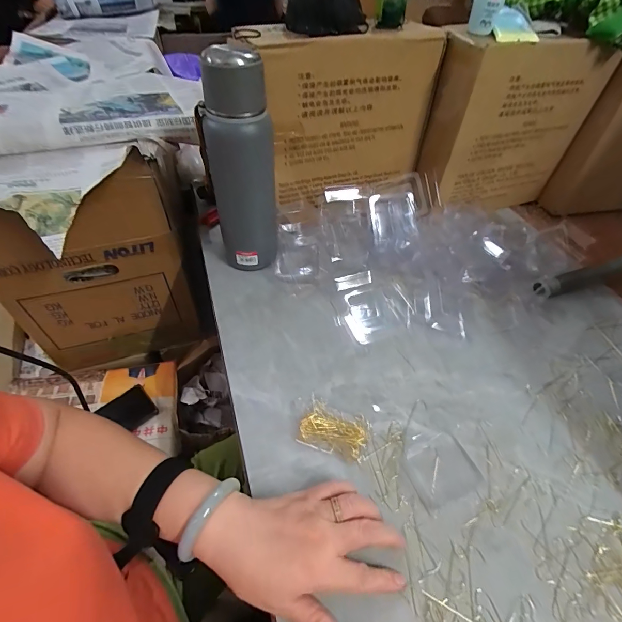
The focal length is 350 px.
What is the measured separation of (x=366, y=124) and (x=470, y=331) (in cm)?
35.1

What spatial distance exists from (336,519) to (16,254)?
621 mm

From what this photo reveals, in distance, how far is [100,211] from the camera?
56.4cm

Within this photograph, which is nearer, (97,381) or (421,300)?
(421,300)

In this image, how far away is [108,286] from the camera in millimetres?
668

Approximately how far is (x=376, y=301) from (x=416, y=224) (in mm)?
162

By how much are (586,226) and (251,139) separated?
72.7cm

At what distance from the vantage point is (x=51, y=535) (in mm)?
232

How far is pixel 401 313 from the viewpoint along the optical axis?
50.0cm

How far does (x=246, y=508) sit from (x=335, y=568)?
0.084 metres

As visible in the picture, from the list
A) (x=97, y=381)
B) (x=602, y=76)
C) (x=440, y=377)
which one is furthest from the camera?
(x=97, y=381)

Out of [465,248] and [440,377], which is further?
[465,248]

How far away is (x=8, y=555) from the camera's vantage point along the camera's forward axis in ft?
0.695

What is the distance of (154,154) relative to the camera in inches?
19.88

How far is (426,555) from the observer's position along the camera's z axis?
0.307m

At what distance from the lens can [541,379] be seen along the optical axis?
438 millimetres

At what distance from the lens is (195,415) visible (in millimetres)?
739

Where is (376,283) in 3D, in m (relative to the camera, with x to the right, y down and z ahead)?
(0.100, -0.041, 0.528)

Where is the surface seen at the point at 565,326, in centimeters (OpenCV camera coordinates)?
(36.6, 2.2, 49.9)

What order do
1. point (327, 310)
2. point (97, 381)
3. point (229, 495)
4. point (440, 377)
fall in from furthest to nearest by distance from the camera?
point (97, 381)
point (327, 310)
point (440, 377)
point (229, 495)

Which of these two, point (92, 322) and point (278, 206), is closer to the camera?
point (278, 206)

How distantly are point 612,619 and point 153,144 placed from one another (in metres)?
0.721

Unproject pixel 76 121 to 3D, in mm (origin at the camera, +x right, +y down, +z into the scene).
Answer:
(-316, -256, 469)
